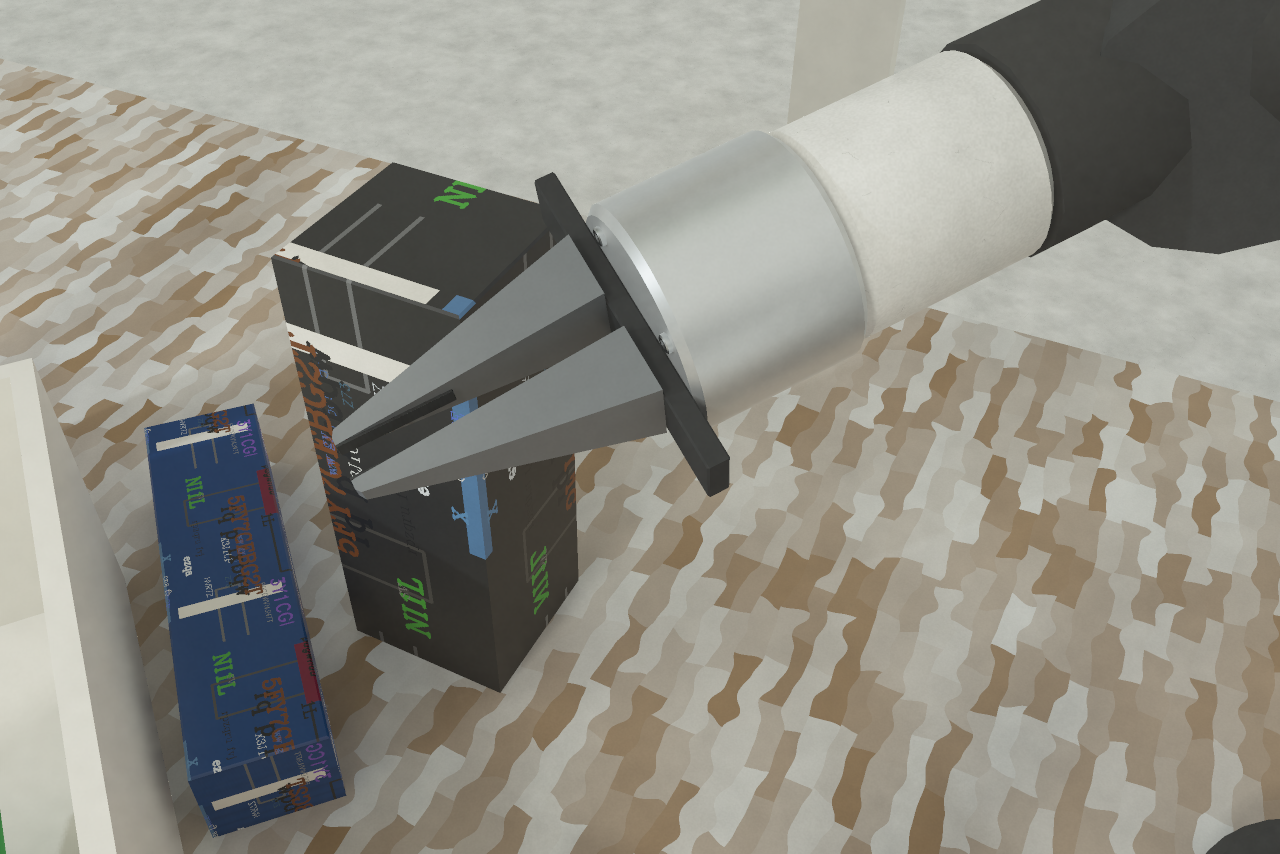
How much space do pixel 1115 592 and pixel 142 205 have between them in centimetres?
58.2

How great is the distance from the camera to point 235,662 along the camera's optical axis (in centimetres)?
43.0

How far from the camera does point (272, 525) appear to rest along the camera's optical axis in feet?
1.571

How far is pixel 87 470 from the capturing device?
555mm

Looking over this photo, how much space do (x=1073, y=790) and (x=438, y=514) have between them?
9.91 inches

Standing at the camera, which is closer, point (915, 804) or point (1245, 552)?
point (915, 804)

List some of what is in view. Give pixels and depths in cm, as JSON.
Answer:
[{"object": "box", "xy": [352, 336], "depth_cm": 37.1}]

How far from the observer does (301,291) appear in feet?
1.210

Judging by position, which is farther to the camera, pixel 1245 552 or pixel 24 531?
pixel 1245 552

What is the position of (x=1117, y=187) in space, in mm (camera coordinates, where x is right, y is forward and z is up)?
(119, 299, 60)

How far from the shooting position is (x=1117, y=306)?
1803mm

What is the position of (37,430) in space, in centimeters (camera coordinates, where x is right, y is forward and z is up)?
(-20.0, 39.9, -0.1)

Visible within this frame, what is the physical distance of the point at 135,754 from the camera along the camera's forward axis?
1.227ft

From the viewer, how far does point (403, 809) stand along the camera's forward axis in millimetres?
430

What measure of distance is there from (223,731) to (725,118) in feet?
6.412

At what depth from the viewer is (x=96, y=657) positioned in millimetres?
356

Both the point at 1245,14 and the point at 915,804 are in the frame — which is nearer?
the point at 1245,14

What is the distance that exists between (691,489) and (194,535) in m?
0.215
